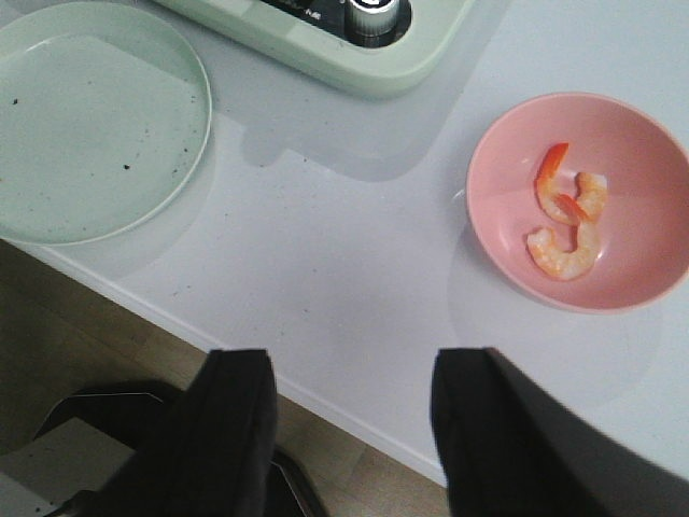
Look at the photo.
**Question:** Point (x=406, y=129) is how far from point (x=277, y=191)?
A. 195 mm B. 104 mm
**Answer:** B

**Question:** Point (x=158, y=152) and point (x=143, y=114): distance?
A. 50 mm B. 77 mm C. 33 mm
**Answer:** C

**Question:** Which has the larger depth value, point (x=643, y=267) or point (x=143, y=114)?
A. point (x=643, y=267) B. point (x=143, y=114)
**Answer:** B

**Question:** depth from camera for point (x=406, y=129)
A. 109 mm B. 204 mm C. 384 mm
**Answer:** C

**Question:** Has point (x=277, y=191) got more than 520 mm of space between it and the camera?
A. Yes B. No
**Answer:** B

